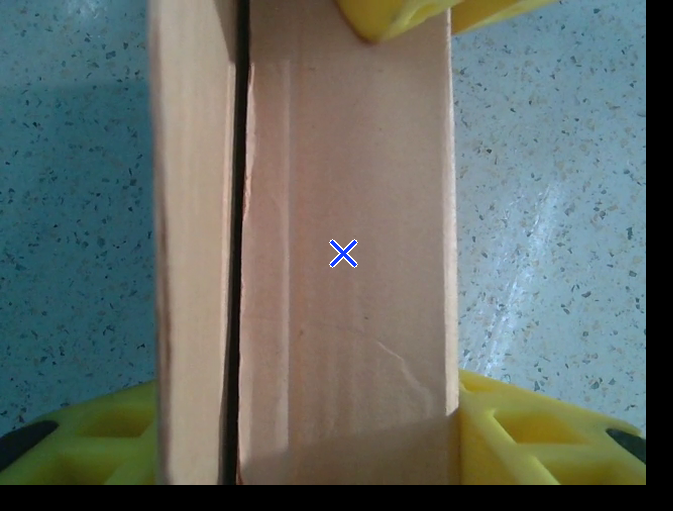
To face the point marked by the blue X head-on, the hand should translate 0.002 m right and 0.042 m up.
